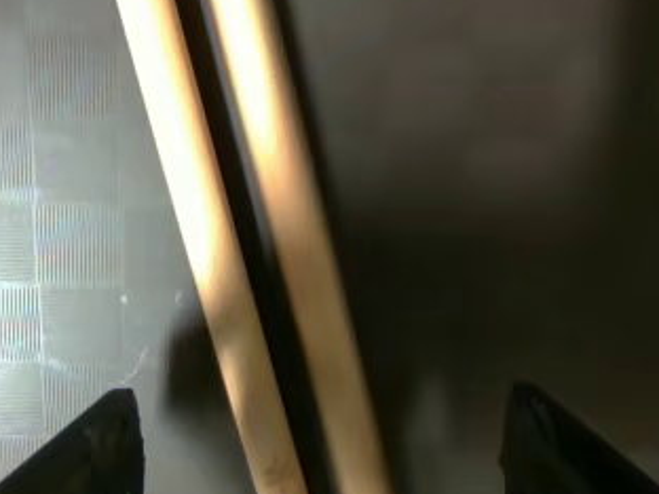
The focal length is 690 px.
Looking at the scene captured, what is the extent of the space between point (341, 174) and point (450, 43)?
24 millimetres

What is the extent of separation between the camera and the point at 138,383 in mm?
107

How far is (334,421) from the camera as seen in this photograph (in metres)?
0.11

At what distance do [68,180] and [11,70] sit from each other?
0.056 feet

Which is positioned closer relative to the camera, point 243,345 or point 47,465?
point 47,465

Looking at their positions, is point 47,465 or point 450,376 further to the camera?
point 450,376

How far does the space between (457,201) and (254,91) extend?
0.110 feet

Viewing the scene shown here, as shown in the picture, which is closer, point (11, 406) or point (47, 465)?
point (47, 465)

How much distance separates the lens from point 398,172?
3.91 inches

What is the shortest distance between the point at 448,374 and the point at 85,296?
0.06 m

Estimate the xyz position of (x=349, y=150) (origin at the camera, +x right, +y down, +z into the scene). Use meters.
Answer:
(0.003, -0.014, 0.098)

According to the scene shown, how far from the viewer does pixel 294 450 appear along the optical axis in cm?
10.9

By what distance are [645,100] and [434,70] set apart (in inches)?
1.23

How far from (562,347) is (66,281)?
0.08 m

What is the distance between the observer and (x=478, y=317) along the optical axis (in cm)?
10.6

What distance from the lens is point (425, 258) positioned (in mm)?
103

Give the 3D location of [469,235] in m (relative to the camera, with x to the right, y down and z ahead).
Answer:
(0.021, -0.002, 0.102)

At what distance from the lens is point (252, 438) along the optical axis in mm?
105

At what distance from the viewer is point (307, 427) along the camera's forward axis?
0.11 meters

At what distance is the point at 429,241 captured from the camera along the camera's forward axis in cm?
10.2

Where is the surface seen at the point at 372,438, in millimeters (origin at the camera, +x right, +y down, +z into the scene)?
(7, 29, 109)
